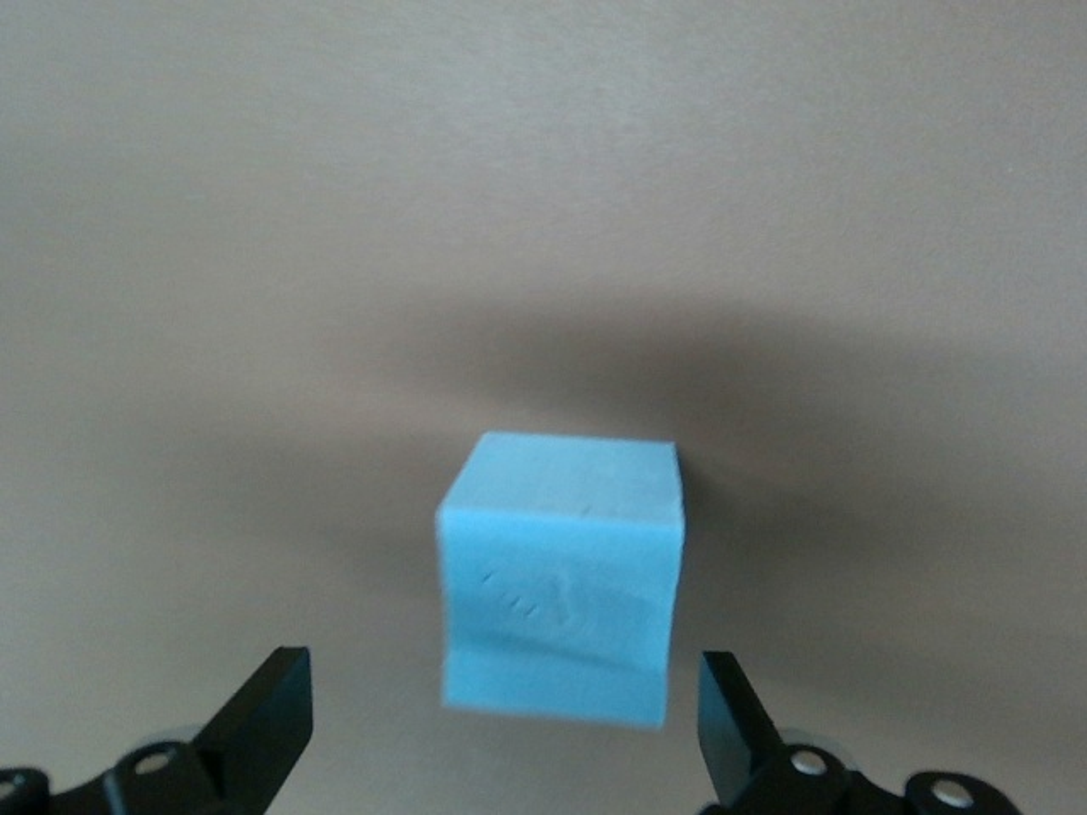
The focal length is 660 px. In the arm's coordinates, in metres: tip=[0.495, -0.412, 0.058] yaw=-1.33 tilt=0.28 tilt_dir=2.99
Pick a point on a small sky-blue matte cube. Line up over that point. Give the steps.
Small sky-blue matte cube: pixel (563, 578)
Where the gripper would land: (507, 663)
Gap right in the picture ≈ 0.014 m
Gap up in the picture ≈ 0.025 m
Picture right, in the arm's axes = (cos(yaw), sin(yaw)) = (cos(-1.33), sin(-1.33)) = (0.238, -0.971)
Picture up, in the arm's axes = (-sin(yaw), cos(yaw)) = (0.971, 0.238)
Move = gap right × picture right + gap up × picture up = 0.014 × (0.238, -0.971) + 0.025 × (0.971, 0.238) = (0.028, -0.008) m
Target = tip + move = (0.495, -0.412) + (0.028, -0.008) = (0.523, -0.420) m
Distance to move = √(0.028² + (-0.008)²) = 0.029 m
Lined up before moving (within 0.02 m)? 0.029 ≥ 0.02, so no
